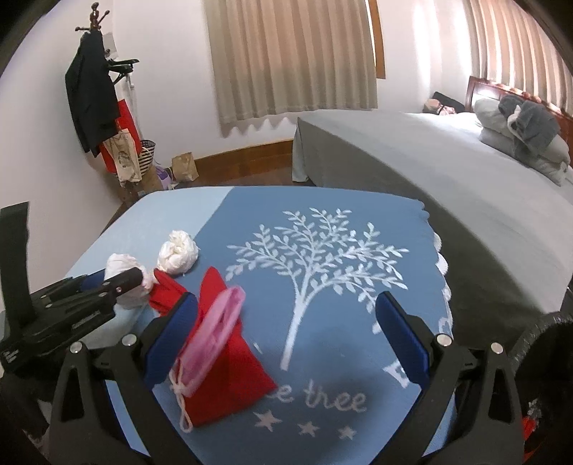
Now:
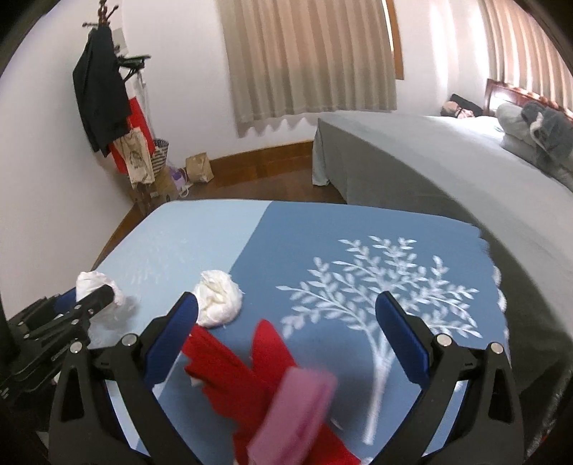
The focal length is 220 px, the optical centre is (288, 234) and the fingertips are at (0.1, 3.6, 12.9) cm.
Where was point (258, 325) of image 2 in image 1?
[206, 271]
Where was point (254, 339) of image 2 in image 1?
[203, 281]
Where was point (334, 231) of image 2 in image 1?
[280, 205]
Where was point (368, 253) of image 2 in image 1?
[305, 220]
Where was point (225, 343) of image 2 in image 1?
[183, 286]
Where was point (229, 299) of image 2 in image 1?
[185, 249]
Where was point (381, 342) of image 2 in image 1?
[304, 284]
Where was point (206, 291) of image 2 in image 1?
[170, 244]
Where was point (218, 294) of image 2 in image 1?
[178, 247]
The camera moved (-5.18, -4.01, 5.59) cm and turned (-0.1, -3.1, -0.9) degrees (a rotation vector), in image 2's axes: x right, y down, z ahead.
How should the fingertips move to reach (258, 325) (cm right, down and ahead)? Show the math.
Same point in image 1: (206, 271)
Lens distortion: too large to triangulate
Depth ≈ 17.9 cm
Right of the camera ≈ -2.7 cm
Down from the camera ≈ 7.9 cm
Offset = (right, down, depth) - fingertips = (-2.7, 7.9, 17.9) - (0.1, 3.6, 12.9) = (-2.8, 4.3, 5.0) cm
Is that point where the fingertips would close? no
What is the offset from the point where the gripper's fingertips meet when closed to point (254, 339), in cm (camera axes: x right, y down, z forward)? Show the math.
Same point in image 1: (203, 281)
Lens distortion: too large to triangulate
Depth ≈ 16.8 cm
Right of the camera ≈ -2.8 cm
Down from the camera ≈ 8.9 cm
Offset = (right, down, depth) - fingertips = (-2.8, 8.9, 16.8) - (0.1, 3.6, 12.9) = (-2.9, 5.3, 3.9) cm
Is that point where the fingertips would close? no
